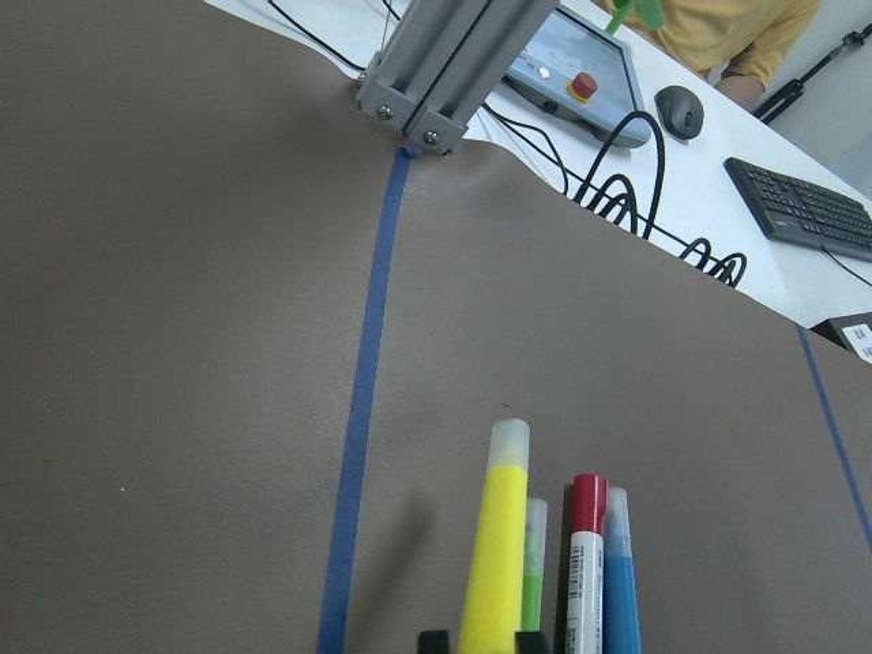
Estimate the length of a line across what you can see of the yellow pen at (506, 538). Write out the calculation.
Real span ≈ 1.4 cm
Edge pixels: (476, 534), (524, 541)
Span in pixels = √((524 − 476)² + (541 − 534)²) = 49 px
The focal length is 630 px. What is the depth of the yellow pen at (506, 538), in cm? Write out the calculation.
Distance = focal length × real span ÷ span in pixels = 630 × 1.4 ÷ 49 = 18.0 cm
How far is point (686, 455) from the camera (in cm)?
38.8
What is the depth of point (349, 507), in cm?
25.4
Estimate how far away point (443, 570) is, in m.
0.26
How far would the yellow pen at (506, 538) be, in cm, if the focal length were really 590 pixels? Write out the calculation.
Distance = focal length × real span ÷ span in pixels = 590 × 1.4 ÷ 49 = 16.9 cm
